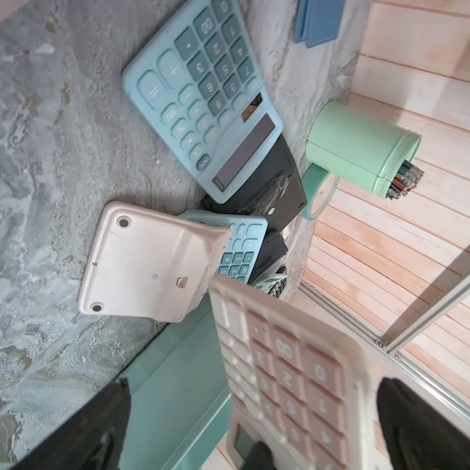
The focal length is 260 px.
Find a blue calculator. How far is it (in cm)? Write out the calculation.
Position in the image: (190, 80)
Endpoints: (164, 26), (266, 154)
Size in pixels = sqrt((266 - 164)**2 + (154 - 26)**2) = 164 px
Real size ~ 14.5 cm
Depth = focal length * real size / size in pixels = 260 * 14.5 / 164 = 23.0 cm
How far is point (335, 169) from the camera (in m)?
0.457
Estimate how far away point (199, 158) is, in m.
0.257
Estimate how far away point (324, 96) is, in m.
0.431
